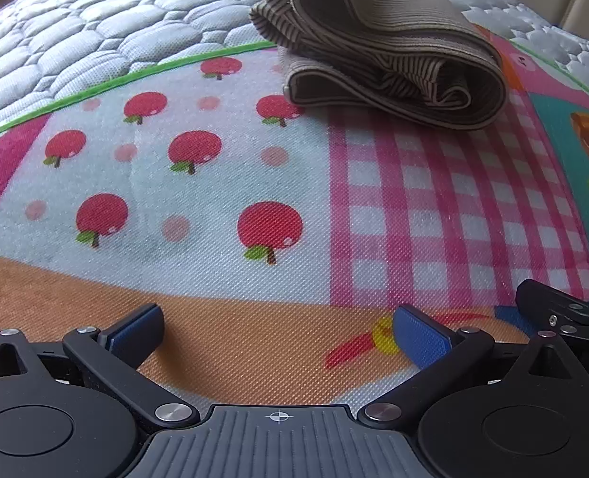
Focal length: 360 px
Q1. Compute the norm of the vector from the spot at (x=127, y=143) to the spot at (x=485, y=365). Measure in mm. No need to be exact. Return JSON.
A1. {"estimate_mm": 208}

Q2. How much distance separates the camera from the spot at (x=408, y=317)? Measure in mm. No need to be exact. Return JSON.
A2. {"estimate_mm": 131}

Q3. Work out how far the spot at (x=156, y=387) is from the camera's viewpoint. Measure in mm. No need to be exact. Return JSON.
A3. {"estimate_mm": 72}

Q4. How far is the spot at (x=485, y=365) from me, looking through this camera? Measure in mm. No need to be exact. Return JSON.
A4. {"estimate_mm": 85}

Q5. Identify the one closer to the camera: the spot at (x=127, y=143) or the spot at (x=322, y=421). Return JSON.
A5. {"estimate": "spot at (x=322, y=421)"}

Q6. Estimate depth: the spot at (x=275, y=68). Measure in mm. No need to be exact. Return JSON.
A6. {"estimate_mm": 233}

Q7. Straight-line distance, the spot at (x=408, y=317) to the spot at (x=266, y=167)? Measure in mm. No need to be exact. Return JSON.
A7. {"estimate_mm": 105}

